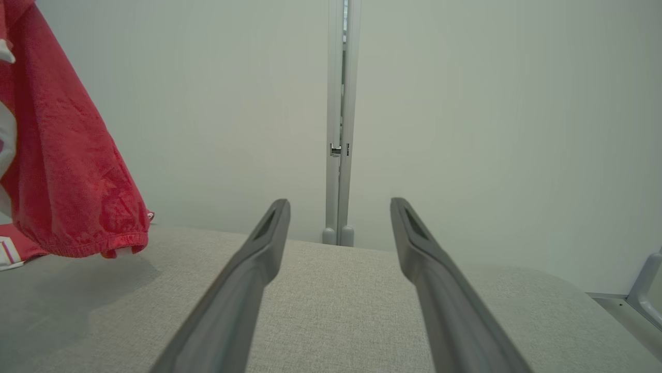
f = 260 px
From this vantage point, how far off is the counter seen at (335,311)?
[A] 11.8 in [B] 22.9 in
[A]
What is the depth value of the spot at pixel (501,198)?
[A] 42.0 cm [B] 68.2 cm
[B]
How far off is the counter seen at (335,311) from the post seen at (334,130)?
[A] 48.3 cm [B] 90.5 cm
[A]
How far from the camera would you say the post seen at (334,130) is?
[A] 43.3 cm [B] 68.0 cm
[B]
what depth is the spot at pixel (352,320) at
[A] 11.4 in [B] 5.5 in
[A]
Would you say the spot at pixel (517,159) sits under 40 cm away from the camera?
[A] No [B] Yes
[A]
